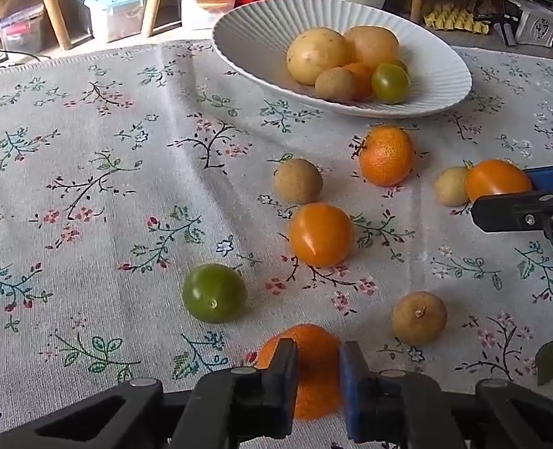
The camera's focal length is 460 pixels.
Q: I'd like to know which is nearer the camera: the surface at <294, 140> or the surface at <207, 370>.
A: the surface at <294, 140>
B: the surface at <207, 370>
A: B: the surface at <207, 370>
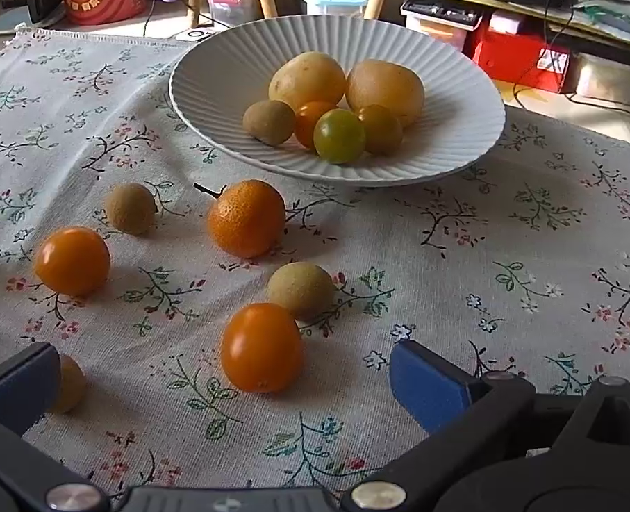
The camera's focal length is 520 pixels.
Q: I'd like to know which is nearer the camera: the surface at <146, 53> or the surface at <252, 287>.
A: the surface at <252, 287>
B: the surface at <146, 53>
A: A: the surface at <252, 287>
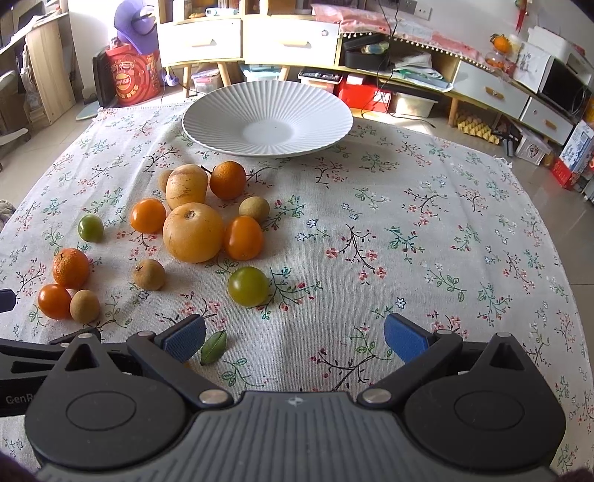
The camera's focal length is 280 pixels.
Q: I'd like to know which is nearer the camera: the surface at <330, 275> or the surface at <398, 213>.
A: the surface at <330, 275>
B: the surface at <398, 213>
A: A: the surface at <330, 275>
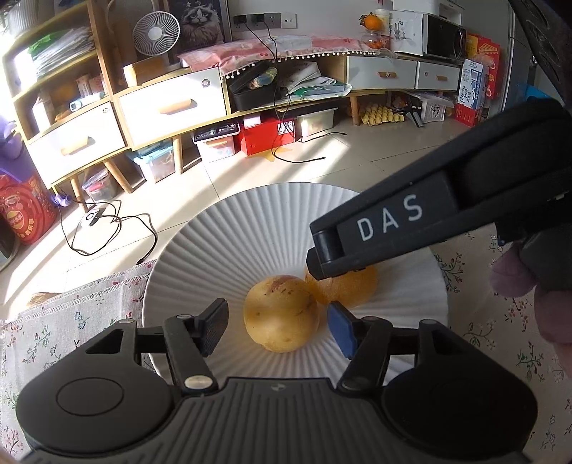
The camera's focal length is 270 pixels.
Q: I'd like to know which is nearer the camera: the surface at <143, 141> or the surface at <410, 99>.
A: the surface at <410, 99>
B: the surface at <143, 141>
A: B: the surface at <143, 141>
